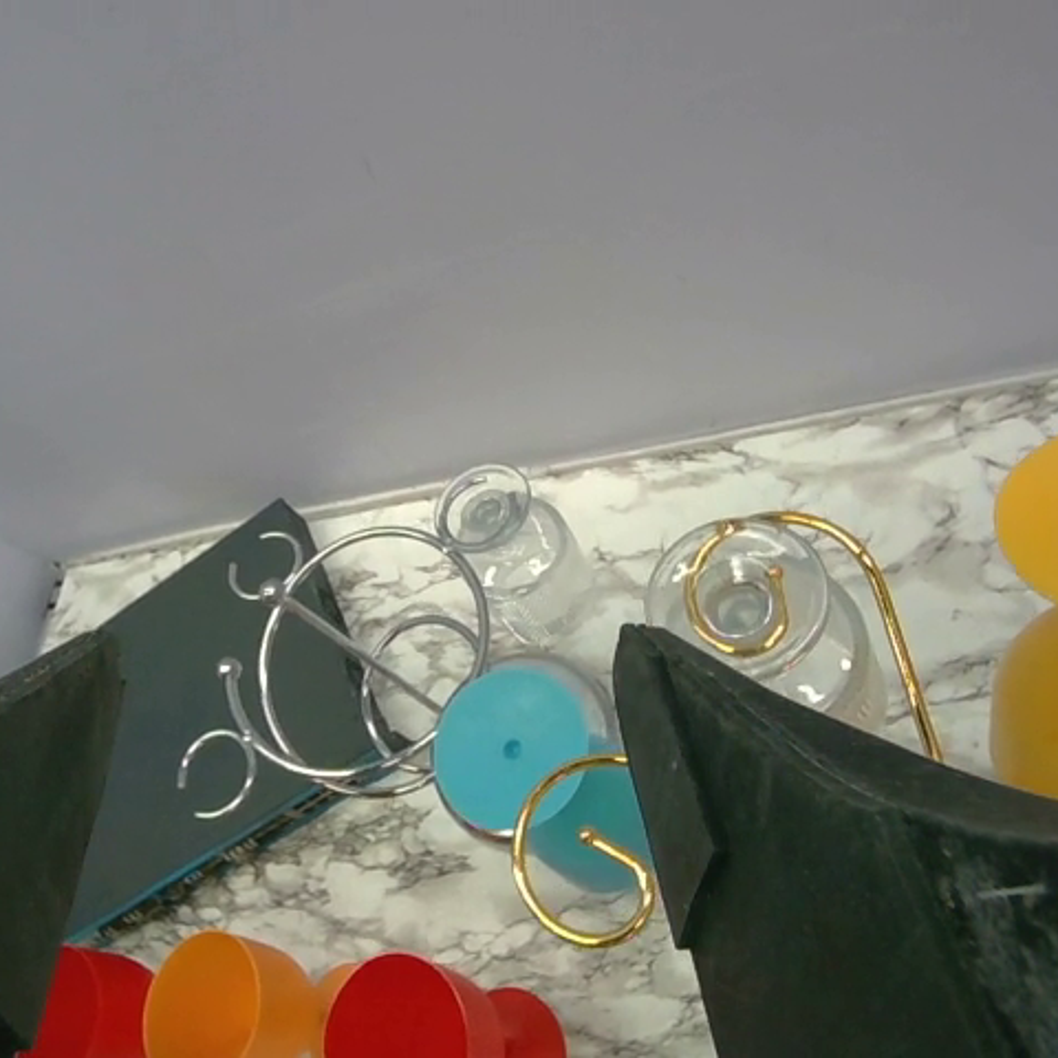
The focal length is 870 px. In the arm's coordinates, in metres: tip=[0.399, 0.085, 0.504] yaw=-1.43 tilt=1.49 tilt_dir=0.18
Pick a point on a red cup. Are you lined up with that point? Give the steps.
Red cup: pixel (402, 1008)
Spot straight below the gripper: (781, 984)
Error right in the image ≈ -0.176 m
Error up in the image ≈ -0.014 m
Image right, in the arm's axes = (cos(yaw), sin(yaw)) = (cos(-1.43), sin(-1.43)) = (0.140, -0.990)
Image up, in the arm's axes = (-sin(yaw), cos(yaw)) = (0.990, 0.140)
Move = error right × image right + error up × image up = -0.176 × (0.140, -0.990) + (-0.014) × (0.990, 0.140) = (-0.039, 0.172) m
New position = tip + move = (0.399, 0.085) + (-0.039, 0.172) = (0.360, 0.257) m
Distance to move = √((-0.039)² + 0.172²) = 0.176 m
Lined up (within 0.02 m)? 0.176 ≥ 0.02, so no
